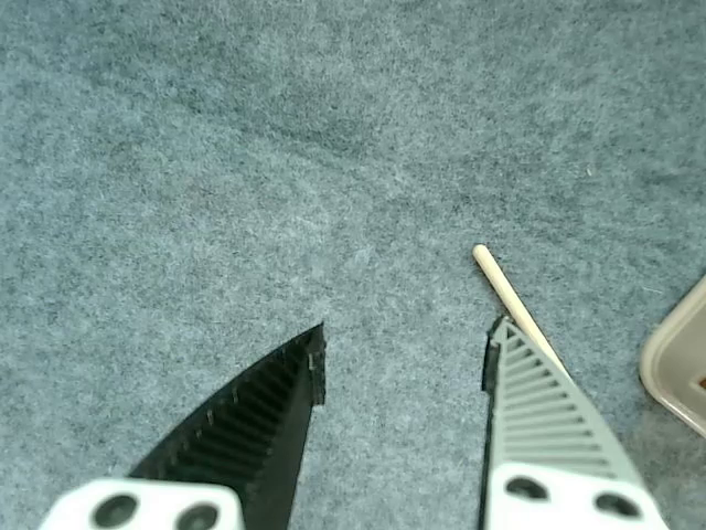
(1) Can you tell me whether point (253, 71) or point (552, 367) is closer to the camera?
Solution: point (552, 367)
(2) At what distance from the camera does point (88, 128) appear?
Solution: about 0.186 metres
(3) Distance of point (110, 357) from the lens?
Solution: about 0.199 metres
(4) Estimate how far from the lens point (62, 84) is.
Solution: about 0.184 metres
